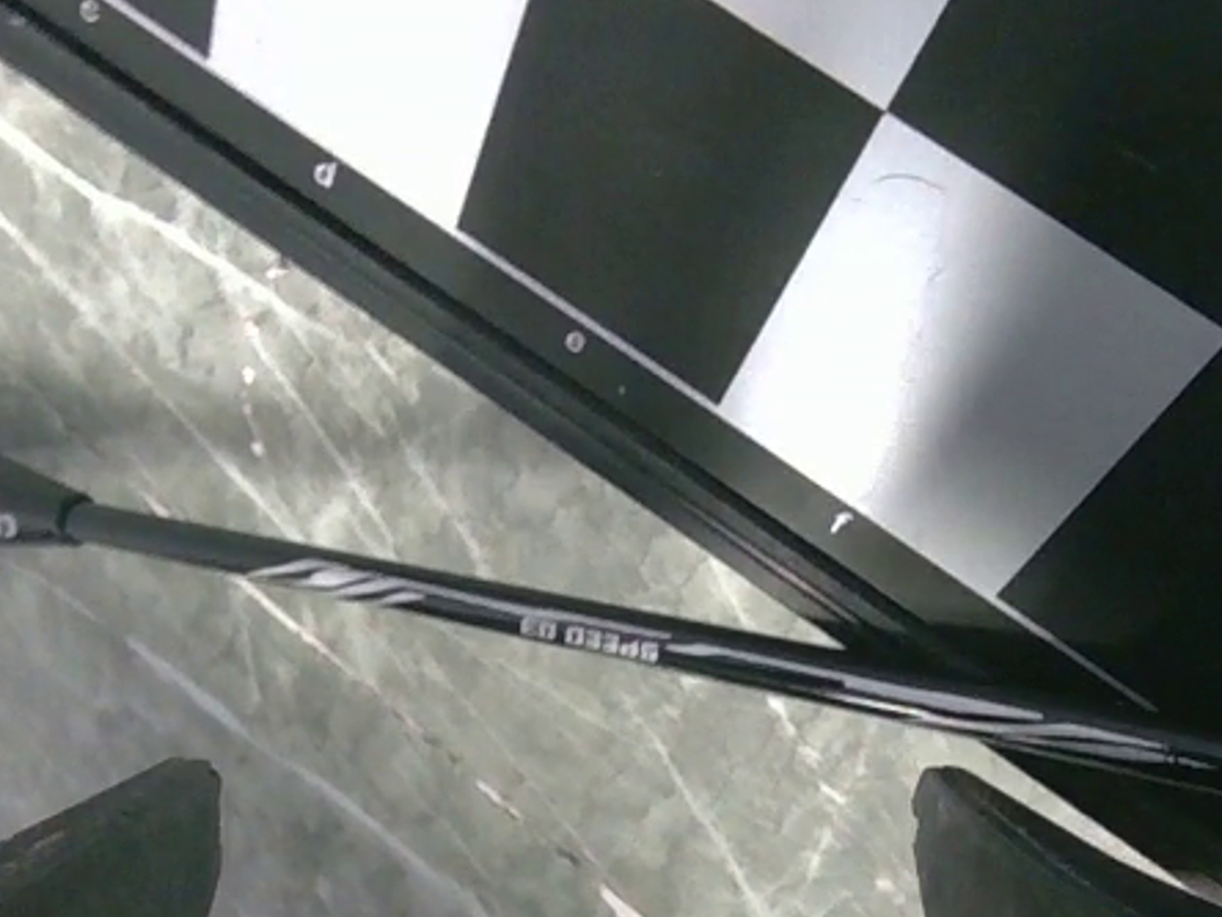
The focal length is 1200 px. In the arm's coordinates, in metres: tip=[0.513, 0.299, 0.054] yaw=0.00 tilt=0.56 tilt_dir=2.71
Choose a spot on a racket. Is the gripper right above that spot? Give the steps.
Racket: pixel (661, 645)
Where the gripper would land: (696, 628)
Offset right in the picture ≈ 0.006 m (measured in the arm's xy plane; from this camera angle, the point appears left of the landing spot)
Offset up in the picture ≈ 0.015 m
Picture right, in the arm's axes = (cos(yaw), sin(yaw)) = (cos(0.00), sin(0.00)) = (1.000, 0.000)
Picture up, in the arm's axes = (-sin(yaw), cos(yaw)) = (0.000, 1.000)
Move = offset right × picture right + offset up × picture up = 0.006 × (1.000, 0.000) + 0.015 × (0.000, 1.000) = (0.006, 0.015) m
Target = tip + move = (0.513, 0.299) + (0.006, 0.015) = (0.519, 0.314) m
Distance to move = √(0.006² + 0.015²) = 0.016 m
Lined up (within 0.02 m)? 0.016 < 0.02, so yes
